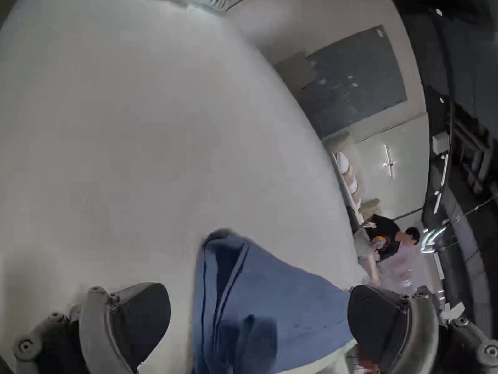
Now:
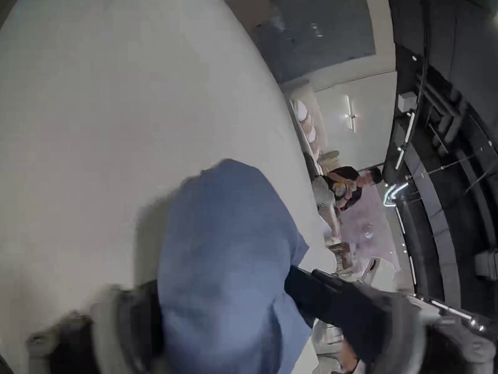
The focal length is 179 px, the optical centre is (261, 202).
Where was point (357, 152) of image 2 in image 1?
[397, 199]
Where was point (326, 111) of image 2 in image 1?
[365, 161]
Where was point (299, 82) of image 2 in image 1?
[340, 135]
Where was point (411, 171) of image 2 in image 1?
[449, 215]
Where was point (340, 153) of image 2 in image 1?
[381, 201]
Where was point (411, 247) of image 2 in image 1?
[449, 292]
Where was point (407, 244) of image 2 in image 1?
[445, 291]
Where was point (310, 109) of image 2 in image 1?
[352, 160]
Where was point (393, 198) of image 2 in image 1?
[431, 244]
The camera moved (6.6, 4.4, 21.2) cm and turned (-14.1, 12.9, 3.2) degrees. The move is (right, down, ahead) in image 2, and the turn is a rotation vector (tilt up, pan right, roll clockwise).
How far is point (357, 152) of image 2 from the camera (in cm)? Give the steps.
Same point in image 1: (397, 199)
Lens distortion: too large to triangulate
Depth ≈ 447.8 cm
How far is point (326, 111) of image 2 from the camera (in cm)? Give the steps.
Same point in image 1: (365, 161)
Lens distortion: too large to triangulate
Depth ≈ 322.6 cm
